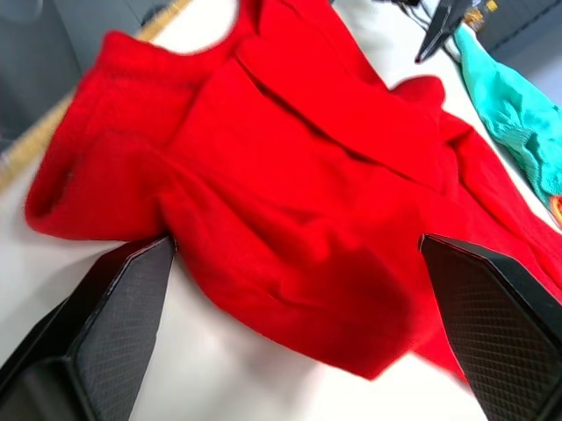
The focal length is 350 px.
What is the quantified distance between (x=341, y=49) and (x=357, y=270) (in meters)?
0.155

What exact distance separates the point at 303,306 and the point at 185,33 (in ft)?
0.402

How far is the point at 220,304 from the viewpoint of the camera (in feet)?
0.311

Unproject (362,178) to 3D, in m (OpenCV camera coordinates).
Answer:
(0.036, -0.013, 0.154)

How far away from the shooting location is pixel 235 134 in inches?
4.98

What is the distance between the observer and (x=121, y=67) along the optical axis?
0.109 metres

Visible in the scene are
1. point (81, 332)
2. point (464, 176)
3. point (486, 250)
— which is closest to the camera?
point (81, 332)

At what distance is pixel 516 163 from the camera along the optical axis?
38.3cm

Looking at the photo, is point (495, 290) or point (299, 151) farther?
point (299, 151)

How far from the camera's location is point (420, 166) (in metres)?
0.181

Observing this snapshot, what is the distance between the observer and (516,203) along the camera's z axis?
0.266 m

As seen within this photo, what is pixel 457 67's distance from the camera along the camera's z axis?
0.423 m

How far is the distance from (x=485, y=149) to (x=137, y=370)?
0.955 ft

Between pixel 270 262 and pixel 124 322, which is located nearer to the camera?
pixel 124 322

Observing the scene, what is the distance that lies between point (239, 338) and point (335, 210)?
0.062 metres

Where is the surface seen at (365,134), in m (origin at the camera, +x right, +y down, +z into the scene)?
(0.042, -0.036, 0.170)

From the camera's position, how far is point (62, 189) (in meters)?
0.085

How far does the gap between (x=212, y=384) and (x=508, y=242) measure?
0.239m

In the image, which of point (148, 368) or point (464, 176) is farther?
point (464, 176)

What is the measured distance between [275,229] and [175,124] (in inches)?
1.88

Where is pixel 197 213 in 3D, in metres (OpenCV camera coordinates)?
(-0.022, 0.002, 0.092)

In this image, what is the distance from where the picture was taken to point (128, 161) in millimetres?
85

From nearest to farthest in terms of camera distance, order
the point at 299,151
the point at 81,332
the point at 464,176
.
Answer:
1. the point at 81,332
2. the point at 299,151
3. the point at 464,176
